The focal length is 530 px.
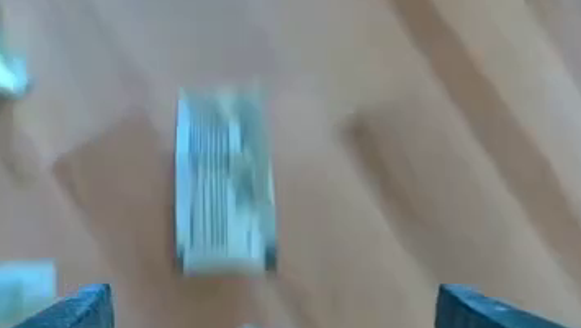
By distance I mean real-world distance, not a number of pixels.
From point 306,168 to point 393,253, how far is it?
43 mm

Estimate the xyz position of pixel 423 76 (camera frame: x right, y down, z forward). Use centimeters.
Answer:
(4.7, -3.1, 20.3)

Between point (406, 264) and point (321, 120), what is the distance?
6.0 centimetres

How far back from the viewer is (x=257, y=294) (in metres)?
0.183

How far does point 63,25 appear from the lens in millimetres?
184

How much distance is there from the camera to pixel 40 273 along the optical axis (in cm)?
17.1

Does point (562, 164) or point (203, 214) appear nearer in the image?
point (203, 214)

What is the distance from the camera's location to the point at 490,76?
207mm

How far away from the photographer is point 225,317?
180mm

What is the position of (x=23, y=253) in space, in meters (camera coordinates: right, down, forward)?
(-0.091, 0.030, 0.172)

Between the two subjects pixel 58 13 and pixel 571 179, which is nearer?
pixel 58 13

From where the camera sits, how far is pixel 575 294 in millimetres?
202

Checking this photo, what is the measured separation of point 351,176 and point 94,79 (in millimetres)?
97

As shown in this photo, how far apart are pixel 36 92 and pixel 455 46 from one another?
0.151 meters

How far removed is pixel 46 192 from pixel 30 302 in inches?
1.49

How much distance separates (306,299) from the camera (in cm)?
18.6

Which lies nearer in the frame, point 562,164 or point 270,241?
point 270,241

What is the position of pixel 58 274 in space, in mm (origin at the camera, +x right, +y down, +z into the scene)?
(-80, 38, 173)

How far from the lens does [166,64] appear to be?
0.188 meters

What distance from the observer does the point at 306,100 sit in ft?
0.640
